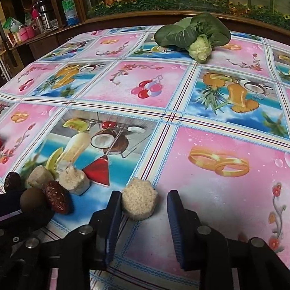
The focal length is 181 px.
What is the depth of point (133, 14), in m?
0.93
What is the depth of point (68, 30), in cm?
109.3
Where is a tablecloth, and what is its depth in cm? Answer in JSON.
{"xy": [234, 139], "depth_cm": 15.5}
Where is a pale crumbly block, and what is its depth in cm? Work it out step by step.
Pixel: (140, 203)
Opposite edges: (127, 183), (151, 215)
Apparent size = √((151 − 127)² + (215 − 183)²) = 40 px
Real size ≈ 2.7 cm
Distance = focal length × real size / apparent size = 181 × 2.7 / 40 = 12.2 cm
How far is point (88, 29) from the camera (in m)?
1.11
